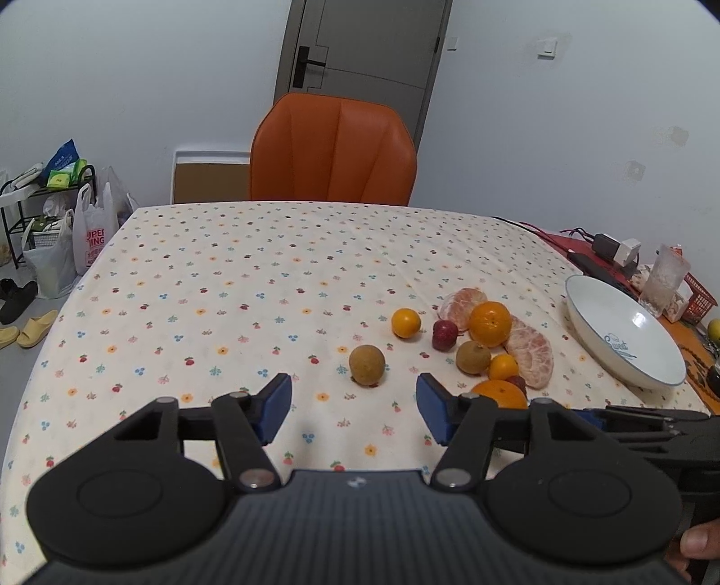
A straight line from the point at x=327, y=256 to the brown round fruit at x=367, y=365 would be 17.4 centimeters long.
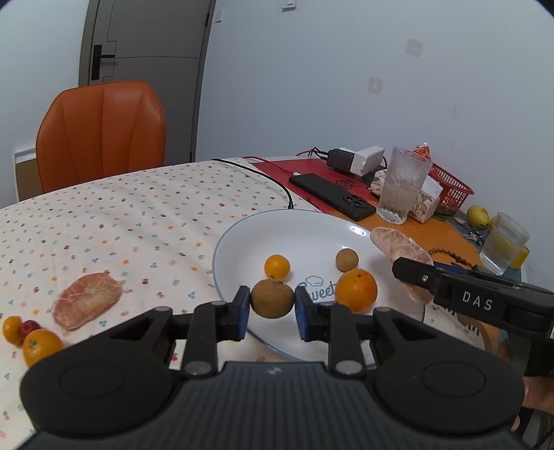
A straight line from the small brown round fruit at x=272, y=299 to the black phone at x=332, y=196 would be 33.5 centimeters long.
